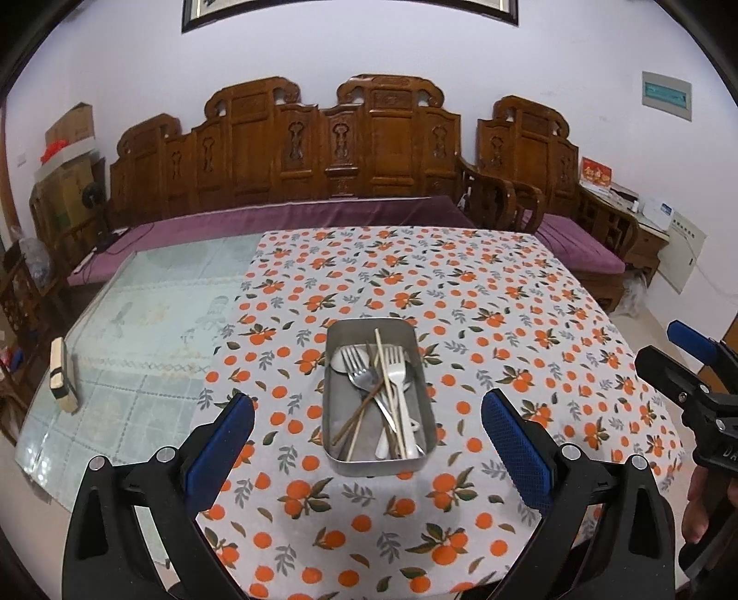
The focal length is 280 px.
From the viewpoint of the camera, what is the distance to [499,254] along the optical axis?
68.1cm

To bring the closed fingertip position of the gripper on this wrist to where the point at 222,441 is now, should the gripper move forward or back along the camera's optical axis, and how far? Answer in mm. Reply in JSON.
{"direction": "back", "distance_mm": 49}

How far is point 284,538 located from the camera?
8.75 inches

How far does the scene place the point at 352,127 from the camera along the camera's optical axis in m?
1.150

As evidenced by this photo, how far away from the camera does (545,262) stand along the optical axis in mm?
667

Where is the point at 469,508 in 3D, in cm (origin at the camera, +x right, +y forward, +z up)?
(11.4, 25.0, -21.8)

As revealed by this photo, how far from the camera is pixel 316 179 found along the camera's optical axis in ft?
4.111

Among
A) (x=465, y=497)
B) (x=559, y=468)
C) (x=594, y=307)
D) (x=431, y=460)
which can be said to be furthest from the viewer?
(x=594, y=307)

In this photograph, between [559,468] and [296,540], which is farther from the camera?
[296,540]

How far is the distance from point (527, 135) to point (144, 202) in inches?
87.45

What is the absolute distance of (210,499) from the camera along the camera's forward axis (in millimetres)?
65

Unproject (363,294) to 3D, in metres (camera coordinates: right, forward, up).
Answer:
(-0.010, 0.536, 0.037)

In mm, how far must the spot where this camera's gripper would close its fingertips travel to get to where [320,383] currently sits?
269

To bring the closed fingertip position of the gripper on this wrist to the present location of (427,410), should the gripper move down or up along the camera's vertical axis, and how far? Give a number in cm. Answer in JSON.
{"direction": "down", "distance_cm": 7.9}

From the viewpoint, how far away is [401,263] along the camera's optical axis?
0.625 m

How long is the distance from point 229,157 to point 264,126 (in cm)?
24.0

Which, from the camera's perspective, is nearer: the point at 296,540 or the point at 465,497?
the point at 296,540

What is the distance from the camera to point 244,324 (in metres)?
0.472

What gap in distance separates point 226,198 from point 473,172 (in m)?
1.209

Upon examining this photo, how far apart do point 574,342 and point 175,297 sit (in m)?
0.851

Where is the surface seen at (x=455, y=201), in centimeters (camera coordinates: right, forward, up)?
(42.8, 127.7, 55.3)

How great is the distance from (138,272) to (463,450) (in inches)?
35.58

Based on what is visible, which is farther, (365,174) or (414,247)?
(365,174)

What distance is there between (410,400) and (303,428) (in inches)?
5.65

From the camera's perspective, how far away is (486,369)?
405mm

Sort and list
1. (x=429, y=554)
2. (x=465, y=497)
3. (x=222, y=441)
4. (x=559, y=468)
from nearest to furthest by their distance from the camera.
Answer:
(x=559, y=468) → (x=222, y=441) → (x=429, y=554) → (x=465, y=497)

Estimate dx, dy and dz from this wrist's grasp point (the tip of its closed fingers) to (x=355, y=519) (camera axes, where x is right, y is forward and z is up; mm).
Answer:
(-14, 115, -185)
